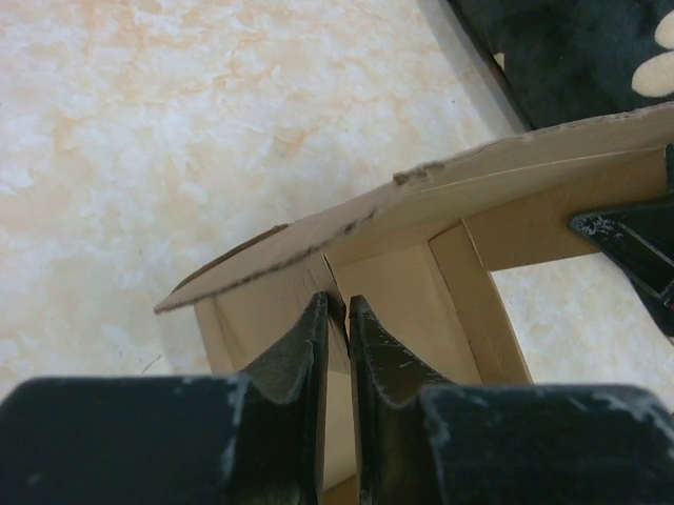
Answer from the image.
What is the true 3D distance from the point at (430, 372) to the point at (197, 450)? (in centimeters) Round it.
It comes to 6 centimeters.
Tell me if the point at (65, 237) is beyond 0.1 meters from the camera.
yes
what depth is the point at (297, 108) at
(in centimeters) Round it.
Looks like 44 centimeters.
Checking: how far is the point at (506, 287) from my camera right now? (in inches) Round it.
About 19 inches from the camera.
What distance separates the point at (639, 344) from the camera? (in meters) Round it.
Somewhere near 0.56 meters.
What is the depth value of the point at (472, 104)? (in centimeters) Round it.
Close to 56 centimeters.
